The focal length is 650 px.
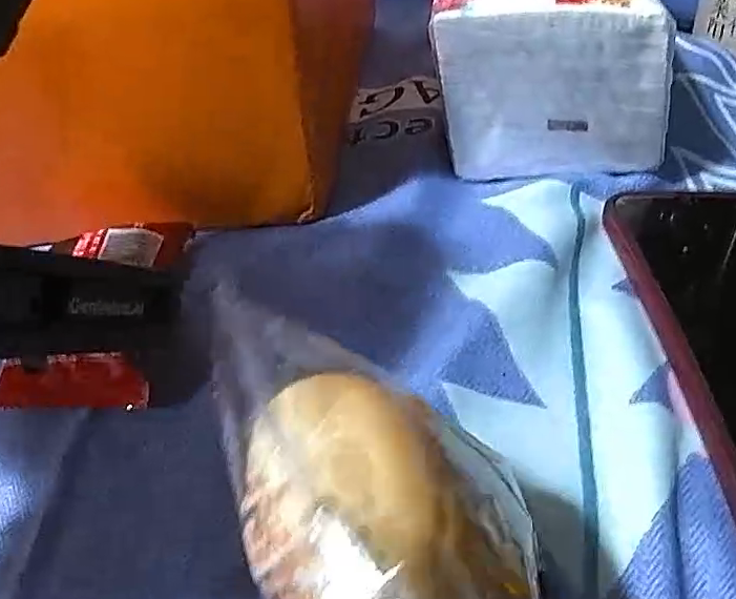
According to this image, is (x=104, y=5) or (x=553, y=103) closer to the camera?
(x=104, y=5)

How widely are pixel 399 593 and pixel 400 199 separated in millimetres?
196

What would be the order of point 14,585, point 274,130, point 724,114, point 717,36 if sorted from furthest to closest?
1. point 717,36
2. point 724,114
3. point 274,130
4. point 14,585

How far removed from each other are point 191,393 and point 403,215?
105mm

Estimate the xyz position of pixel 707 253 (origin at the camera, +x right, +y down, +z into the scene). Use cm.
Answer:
(12.6, -2.2, 22.1)

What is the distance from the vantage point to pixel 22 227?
262mm

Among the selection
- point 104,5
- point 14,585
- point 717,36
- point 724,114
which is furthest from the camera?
point 717,36

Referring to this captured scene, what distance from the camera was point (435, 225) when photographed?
0.24 meters

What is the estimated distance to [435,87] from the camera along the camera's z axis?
0.32 metres

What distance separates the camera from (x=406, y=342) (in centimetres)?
20.5

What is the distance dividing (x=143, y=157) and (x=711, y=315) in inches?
8.36

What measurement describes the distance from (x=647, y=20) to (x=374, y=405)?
18.5cm

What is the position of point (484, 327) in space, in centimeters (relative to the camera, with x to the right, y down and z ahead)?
(3.7, 0.8, 20.3)

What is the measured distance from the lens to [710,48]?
12.26 inches

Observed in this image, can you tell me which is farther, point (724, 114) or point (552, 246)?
point (724, 114)

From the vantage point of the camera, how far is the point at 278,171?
23.7 centimetres

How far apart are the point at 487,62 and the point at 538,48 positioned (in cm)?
1.9

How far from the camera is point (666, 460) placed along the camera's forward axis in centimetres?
16.7

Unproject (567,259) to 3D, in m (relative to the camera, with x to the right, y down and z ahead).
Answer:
(0.070, -0.016, 0.222)

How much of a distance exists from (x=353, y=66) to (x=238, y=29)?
0.14m

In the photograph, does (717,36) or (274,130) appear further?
(717,36)

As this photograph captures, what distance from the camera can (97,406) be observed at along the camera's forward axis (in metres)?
0.20

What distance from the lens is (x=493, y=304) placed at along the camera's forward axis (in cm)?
20.8
